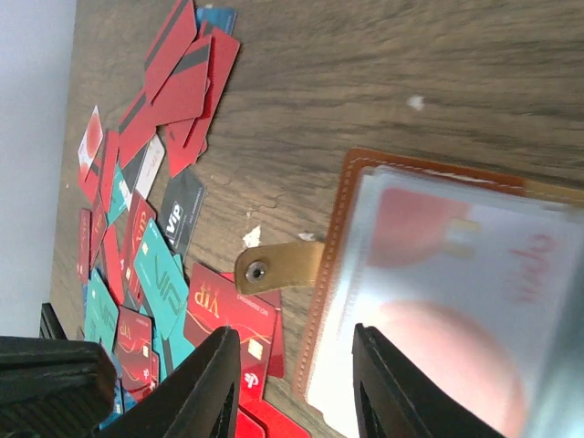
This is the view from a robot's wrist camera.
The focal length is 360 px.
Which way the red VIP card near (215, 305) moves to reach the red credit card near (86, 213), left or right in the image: left.
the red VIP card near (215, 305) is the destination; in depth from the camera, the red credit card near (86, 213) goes closer
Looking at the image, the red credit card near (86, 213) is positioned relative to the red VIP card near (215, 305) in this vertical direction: up.
